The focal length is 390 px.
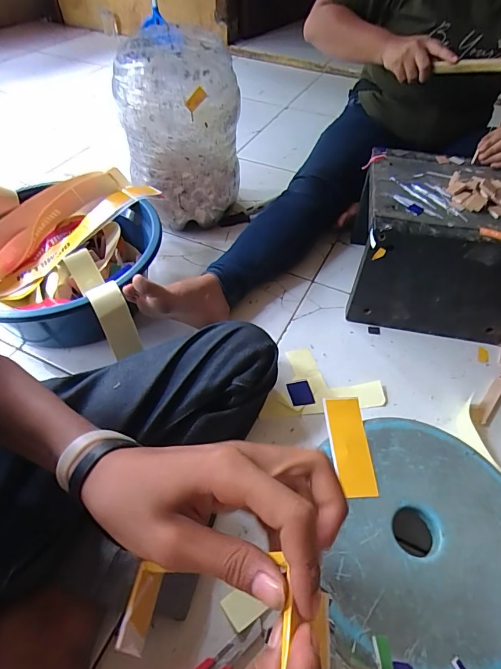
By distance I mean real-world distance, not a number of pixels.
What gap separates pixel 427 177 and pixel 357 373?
364 millimetres

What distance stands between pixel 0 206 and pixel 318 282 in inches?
24.80

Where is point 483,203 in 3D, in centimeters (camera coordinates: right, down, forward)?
(37.3, -20.9, 61.6)

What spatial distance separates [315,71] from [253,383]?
157.0 centimetres

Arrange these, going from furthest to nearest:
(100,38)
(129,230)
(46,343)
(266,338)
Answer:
1. (100,38)
2. (129,230)
3. (46,343)
4. (266,338)

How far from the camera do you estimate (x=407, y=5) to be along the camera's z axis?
2.576 feet

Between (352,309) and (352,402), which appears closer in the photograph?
(352,402)

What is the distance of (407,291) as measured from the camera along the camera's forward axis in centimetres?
65.3

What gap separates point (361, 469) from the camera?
0.385 m

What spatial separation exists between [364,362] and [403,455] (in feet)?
0.943

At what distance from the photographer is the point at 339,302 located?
756 millimetres

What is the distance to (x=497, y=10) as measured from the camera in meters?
0.725

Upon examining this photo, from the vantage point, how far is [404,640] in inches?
12.12

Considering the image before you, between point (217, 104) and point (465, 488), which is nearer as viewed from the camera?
point (465, 488)

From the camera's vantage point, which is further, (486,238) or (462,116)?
(462,116)

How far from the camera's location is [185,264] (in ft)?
2.742

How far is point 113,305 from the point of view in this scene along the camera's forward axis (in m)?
0.574

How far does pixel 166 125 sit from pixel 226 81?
14.9 cm

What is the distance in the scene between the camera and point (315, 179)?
81.1 centimetres

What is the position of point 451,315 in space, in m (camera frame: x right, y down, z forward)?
(0.348, -0.034, 0.668)

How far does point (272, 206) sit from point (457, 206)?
1.268 ft

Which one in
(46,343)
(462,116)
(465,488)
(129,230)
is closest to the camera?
(465,488)

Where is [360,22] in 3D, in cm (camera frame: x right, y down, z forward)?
(23.3, -66.0, 81.6)
